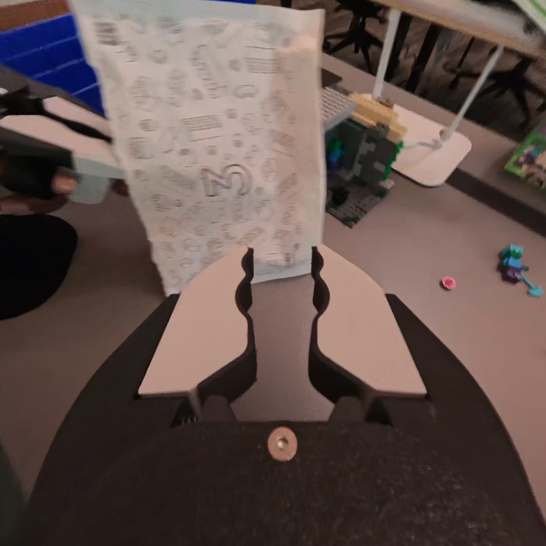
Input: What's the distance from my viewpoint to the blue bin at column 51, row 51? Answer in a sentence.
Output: The blue bin at column 51, row 51 sits 0.397 meters from the camera.
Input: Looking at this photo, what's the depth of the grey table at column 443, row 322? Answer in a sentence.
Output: From the viewpoint of this photo, the grey table at column 443, row 322 is 0.266 meters away.
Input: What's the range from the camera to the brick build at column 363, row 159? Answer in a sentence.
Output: Seen from the camera, the brick build at column 363, row 159 lies at a depth of 0.337 meters.
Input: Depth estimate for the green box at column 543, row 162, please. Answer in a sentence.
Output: By my estimate, the green box at column 543, row 162 is 0.344 meters from the camera.
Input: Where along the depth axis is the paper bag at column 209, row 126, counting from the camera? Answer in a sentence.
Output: The camera is separated from the paper bag at column 209, row 126 by 0.199 meters.
